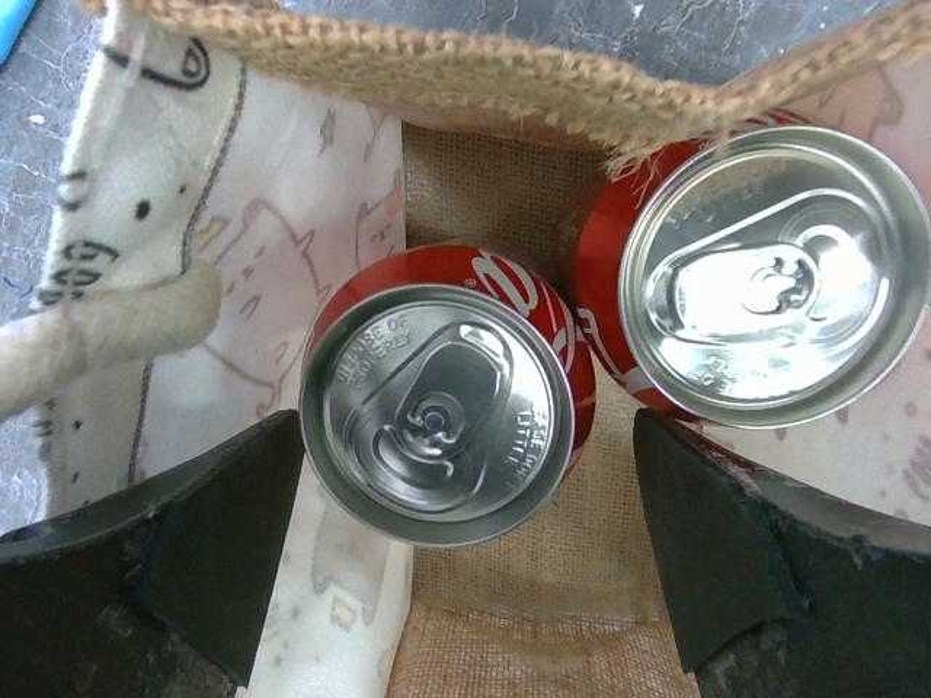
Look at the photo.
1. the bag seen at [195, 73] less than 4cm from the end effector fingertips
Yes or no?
no
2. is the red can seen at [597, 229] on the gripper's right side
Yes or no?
yes
